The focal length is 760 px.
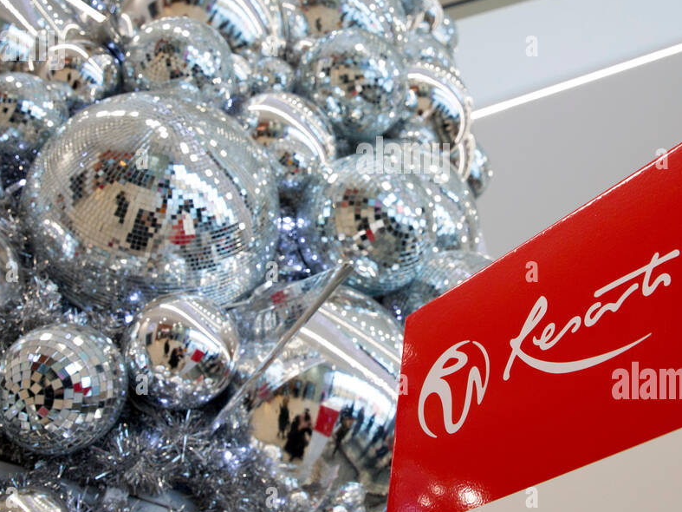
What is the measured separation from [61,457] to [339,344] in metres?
0.24

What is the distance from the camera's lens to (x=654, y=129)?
264 centimetres

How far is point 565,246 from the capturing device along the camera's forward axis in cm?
34

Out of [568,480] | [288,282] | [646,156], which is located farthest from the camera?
[646,156]

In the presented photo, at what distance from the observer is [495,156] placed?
8.67ft

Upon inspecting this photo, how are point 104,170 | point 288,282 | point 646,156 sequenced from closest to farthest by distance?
point 104,170
point 288,282
point 646,156

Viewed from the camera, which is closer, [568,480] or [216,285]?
[568,480]

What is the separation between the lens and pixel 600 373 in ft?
1.05

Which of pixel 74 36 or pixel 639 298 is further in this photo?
pixel 74 36

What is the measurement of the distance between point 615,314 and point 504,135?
2410 mm

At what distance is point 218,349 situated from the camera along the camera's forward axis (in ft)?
2.08

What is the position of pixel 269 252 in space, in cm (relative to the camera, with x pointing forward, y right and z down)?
(73, -7, 0)

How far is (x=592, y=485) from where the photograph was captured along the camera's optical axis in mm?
303

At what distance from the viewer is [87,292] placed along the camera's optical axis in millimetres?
675

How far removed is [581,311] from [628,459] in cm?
6

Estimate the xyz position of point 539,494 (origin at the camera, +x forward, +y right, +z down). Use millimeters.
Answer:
(317, 82, 98)

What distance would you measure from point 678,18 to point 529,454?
288 centimetres

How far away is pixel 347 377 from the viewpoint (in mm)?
626

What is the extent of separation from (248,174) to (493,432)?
1.32ft

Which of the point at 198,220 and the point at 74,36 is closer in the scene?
the point at 198,220

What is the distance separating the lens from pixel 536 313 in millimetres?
342

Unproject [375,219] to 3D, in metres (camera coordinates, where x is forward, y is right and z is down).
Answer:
(0.75, 0.03, -0.04)

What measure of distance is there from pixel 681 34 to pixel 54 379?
9.02ft
